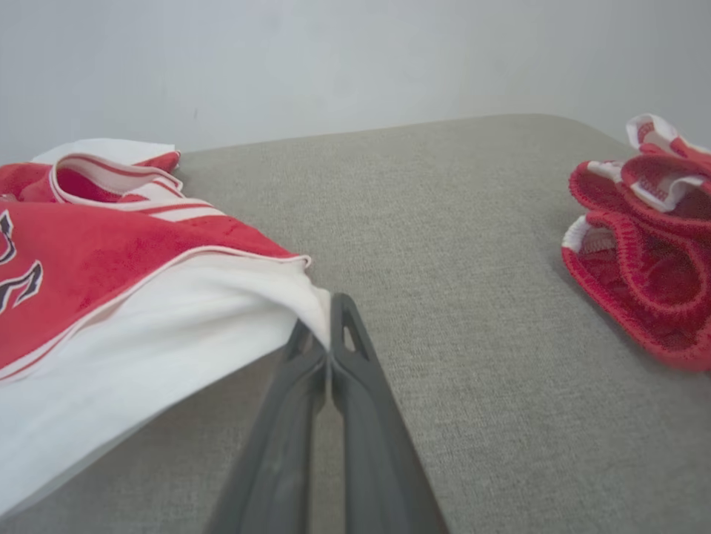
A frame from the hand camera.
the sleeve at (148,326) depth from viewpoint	127 mm
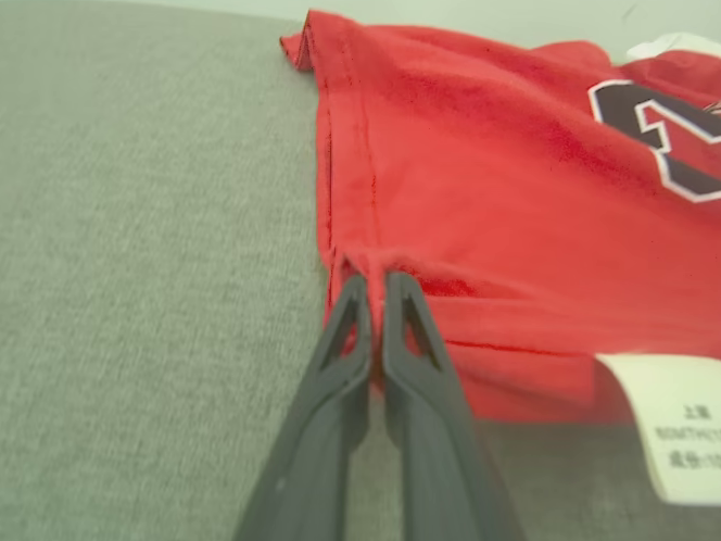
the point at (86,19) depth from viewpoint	343 mm
